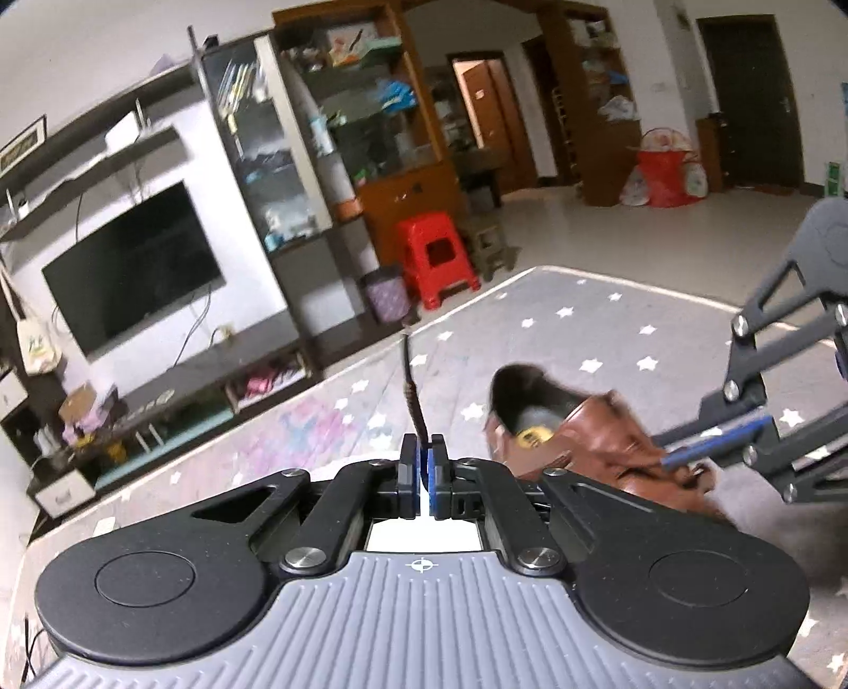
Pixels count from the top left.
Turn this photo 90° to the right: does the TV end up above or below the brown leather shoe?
Above
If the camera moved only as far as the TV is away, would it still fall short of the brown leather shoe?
No
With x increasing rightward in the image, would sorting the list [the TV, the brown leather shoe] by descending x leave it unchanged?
No
